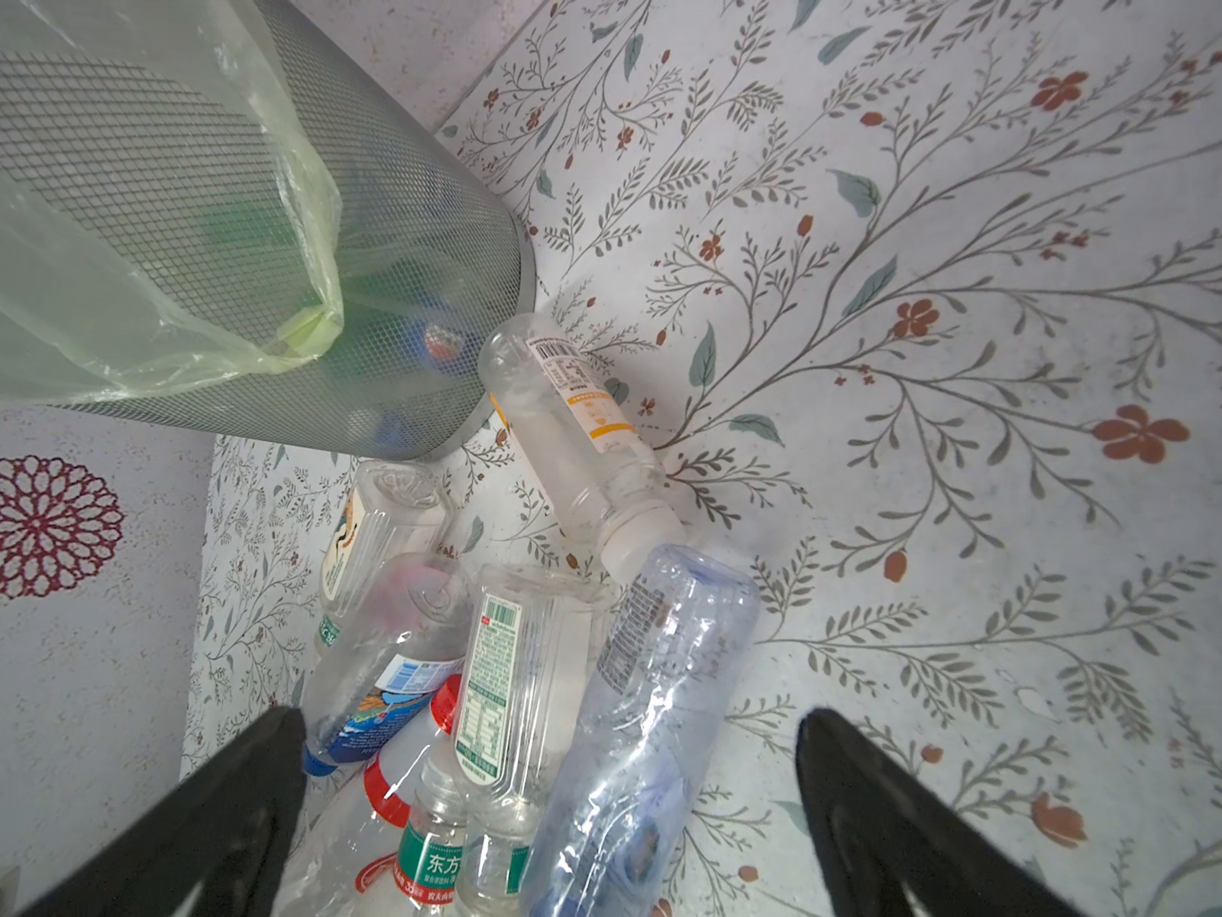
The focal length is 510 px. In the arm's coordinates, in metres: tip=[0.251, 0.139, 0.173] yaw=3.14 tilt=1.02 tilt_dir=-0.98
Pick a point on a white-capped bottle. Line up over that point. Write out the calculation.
White-capped bottle: pixel (596, 469)
Going straight down, the gripper lands at: (816, 675)
Gap right in the picture: about -0.065 m
Gap up in the picture: about 0.081 m
Picture right, in the arm's axes = (cos(yaw), sin(yaw)) = (cos(3.14), sin(3.14)) = (-1.000, 0.002)
Picture up, in the arm's axes = (-sin(yaw), cos(yaw)) = (-0.002, -1.000)
Move = gap right * picture right + gap up * picture up = -0.065 * (-1.000, 0.002) + 0.081 * (-0.002, -1.000) = (0.065, -0.081) m
Target = tip + move = (0.251, 0.139) + (0.065, -0.081) = (0.316, 0.058) m
Length of the move = sqrt(0.065^2 + (-0.081)^2) = 0.104 m
Lined up to begin with (within 0.02 m)? 0.104 >= 0.02, so no
